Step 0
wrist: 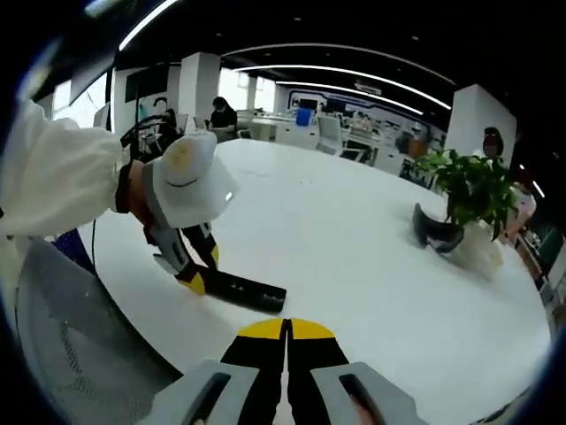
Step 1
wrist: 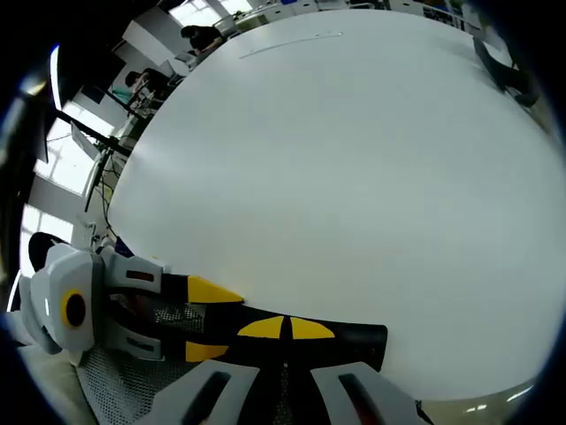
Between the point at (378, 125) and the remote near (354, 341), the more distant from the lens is the point at (378, 125).
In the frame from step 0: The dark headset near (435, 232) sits three hundred ninety-seven millimetres from the camera.
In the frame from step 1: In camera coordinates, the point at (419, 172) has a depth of one hundred twenty-two millimetres.
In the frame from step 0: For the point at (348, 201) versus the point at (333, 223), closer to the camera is the point at (333, 223).
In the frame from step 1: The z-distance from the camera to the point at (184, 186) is two hundred thirty-nine millimetres.
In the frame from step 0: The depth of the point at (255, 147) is nine hundred ninety-seven millimetres.
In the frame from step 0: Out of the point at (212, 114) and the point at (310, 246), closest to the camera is the point at (310, 246).
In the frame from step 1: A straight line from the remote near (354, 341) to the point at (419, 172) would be one hundred forty millimetres long.
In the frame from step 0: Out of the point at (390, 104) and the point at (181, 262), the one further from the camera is the point at (390, 104).
